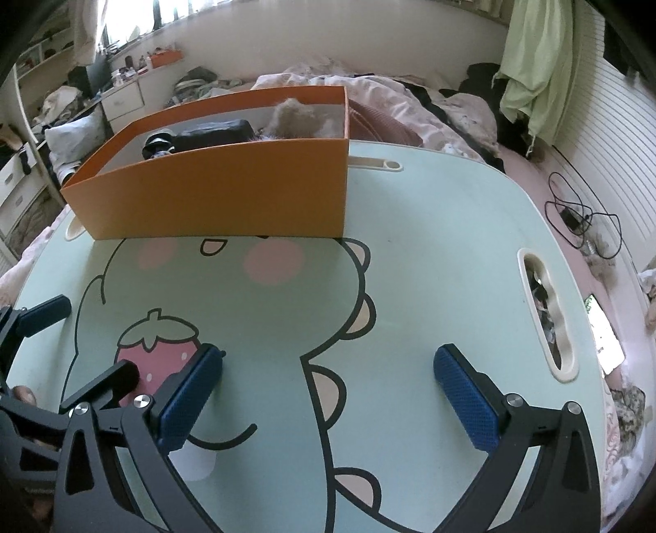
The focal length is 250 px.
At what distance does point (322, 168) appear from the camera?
0.112 metres

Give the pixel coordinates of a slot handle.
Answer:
(547, 316)

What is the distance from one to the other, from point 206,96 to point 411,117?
1.025 m

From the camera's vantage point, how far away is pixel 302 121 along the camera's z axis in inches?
6.37

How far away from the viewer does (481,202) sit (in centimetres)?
18.1

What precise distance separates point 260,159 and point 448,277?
4.74 inches

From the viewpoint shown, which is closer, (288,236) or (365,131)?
(288,236)

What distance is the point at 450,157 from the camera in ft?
0.744

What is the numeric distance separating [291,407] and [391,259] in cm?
9.7

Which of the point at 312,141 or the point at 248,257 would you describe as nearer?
the point at 312,141

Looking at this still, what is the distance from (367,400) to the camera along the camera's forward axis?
0.099 metres

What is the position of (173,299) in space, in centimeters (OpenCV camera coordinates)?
(-8.9, 1.5, 12.9)

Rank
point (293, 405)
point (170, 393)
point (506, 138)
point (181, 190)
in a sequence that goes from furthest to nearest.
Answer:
point (506, 138) > point (181, 190) > point (293, 405) > point (170, 393)

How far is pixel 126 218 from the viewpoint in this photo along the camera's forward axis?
0.140 m

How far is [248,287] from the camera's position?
5.27 inches

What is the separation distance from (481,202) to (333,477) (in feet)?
0.723

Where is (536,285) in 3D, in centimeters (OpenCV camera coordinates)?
(15.0, 0.8, 13.3)

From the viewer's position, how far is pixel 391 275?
0.451 feet
